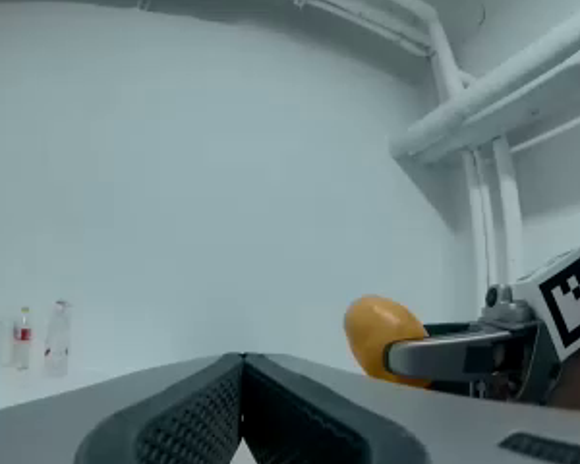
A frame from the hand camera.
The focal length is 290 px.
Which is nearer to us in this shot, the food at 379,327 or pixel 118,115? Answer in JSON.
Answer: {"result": "food at 379,327"}
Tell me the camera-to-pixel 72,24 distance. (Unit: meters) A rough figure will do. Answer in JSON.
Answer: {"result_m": 1.13}
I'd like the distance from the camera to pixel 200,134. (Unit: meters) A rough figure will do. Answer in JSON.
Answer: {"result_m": 1.31}
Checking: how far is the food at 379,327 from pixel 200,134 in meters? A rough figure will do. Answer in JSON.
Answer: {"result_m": 1.31}
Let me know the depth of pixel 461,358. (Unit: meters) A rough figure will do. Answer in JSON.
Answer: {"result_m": 0.19}
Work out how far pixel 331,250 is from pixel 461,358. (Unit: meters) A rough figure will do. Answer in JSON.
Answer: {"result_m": 1.29}
